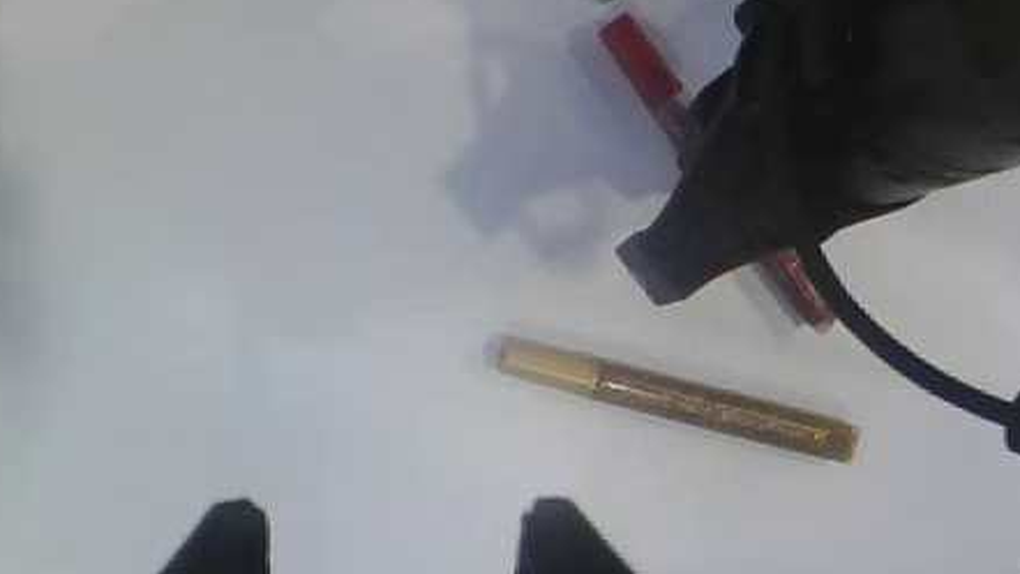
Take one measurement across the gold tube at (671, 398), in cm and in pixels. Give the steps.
True size ≈ 12.8 cm
Edge pixels: (491, 352), (854, 445)
Size in the image = √((854 - 491)² + (445 - 352)²) = 375 px
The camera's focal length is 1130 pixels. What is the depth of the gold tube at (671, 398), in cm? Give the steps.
Distance = focal length × true size / size in the image = 1130 × 12.8 / 375 = 38.6 cm
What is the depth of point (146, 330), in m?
0.372
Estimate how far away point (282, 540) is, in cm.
37.7
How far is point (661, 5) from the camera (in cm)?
39.7
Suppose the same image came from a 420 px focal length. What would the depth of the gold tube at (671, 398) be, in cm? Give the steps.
Distance = focal length × true size / size in the image = 420 × 12.8 / 375 = 14.3 cm
